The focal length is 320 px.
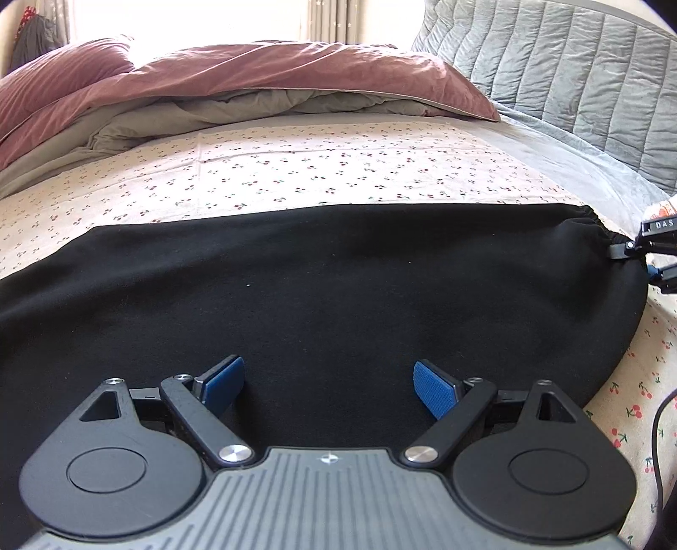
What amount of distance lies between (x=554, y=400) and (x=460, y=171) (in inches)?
14.49

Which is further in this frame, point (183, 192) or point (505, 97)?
point (505, 97)

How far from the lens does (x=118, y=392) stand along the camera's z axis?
0.249 feet

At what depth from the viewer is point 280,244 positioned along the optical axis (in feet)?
0.66

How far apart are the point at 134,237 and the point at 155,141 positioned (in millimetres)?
416

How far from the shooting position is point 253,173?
337 millimetres

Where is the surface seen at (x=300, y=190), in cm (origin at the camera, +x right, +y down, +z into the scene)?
(-2.7, -9.5, 29.6)

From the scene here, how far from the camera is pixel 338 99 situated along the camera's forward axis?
25.44 inches

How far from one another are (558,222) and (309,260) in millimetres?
254

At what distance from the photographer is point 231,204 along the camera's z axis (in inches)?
10.97

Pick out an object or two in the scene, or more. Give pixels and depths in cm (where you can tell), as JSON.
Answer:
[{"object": "black cable", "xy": [654, 441]}, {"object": "mauve duvet", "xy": [254, 72], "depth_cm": 52.2}, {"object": "grey quilted headboard", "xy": [571, 72]}, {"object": "cherry-print sheet", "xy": [296, 169], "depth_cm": 34.2}]

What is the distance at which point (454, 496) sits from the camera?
0.153ft

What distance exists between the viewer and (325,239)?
21.0 cm

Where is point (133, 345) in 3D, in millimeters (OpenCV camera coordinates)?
(-102, 30, 142)

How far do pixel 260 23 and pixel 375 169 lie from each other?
237.4 cm

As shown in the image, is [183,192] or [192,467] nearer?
[192,467]

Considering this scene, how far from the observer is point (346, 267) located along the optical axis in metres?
0.19

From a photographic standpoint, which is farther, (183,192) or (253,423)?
(183,192)
